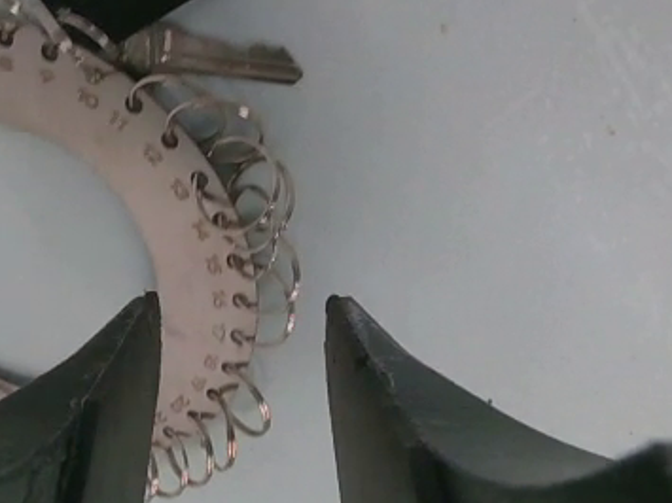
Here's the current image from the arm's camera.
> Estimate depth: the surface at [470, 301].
18.5 centimetres
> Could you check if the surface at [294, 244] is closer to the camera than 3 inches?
no
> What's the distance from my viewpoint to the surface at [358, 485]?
11.3 centimetres
